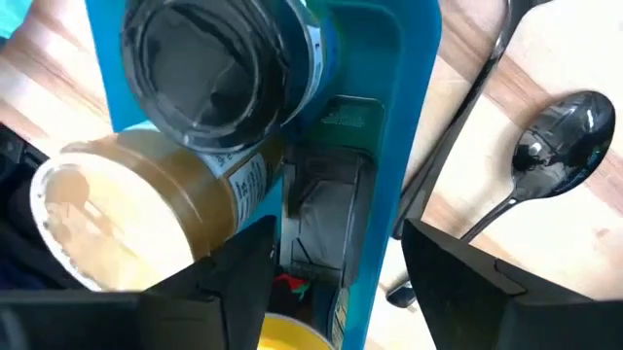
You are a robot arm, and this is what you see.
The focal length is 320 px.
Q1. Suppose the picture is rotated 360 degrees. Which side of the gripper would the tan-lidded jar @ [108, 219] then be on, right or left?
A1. Left.

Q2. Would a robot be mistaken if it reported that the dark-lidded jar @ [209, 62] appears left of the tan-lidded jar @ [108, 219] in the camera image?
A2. Yes.

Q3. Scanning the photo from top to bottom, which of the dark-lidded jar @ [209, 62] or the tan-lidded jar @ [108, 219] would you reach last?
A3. The tan-lidded jar.

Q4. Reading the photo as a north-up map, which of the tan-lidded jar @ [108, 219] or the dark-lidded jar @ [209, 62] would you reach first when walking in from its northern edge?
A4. The dark-lidded jar.

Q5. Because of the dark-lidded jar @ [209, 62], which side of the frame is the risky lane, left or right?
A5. Left.

